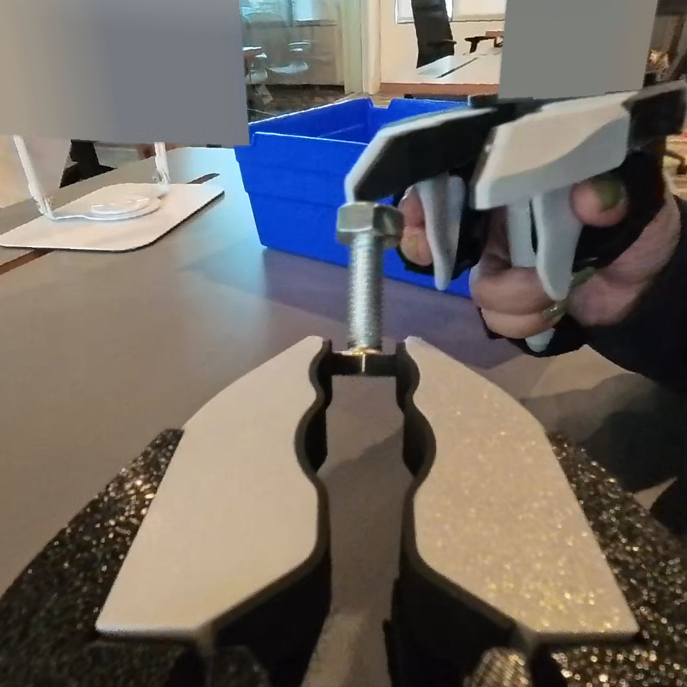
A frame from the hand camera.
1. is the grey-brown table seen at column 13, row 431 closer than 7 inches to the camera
No
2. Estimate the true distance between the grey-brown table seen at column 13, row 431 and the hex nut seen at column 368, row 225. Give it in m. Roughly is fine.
My estimate is 0.25 metres.
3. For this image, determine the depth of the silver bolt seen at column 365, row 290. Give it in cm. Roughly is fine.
13 centimetres or so.
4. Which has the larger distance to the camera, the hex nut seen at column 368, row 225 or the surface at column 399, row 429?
The surface at column 399, row 429 is the more distant one.
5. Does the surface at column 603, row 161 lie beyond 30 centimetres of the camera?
No
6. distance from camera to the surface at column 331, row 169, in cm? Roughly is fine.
I'd estimate 41 centimetres.
